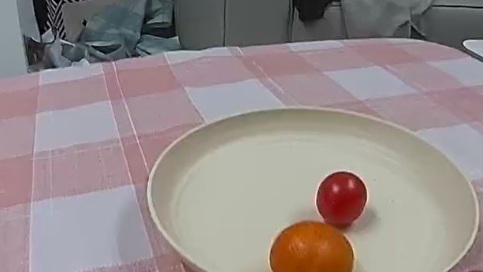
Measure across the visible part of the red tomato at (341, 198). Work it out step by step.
Actual size ≈ 3.4 cm
Edges: (318, 189), (364, 208)
Size in the image = √((364 - 318)² + (208 - 189)²) = 50 px
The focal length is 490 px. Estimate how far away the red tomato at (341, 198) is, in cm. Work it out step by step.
Distance = focal length · actual size / size in the image = 490 · 3.4 / 50 = 33.3 cm
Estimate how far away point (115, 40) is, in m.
1.922
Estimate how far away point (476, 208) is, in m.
0.308
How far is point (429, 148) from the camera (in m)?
0.379
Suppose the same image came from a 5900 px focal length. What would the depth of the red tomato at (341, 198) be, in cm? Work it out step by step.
Distance = focal length · actual size / size in the image = 5900 · 3.4 / 50 = 401.2 cm
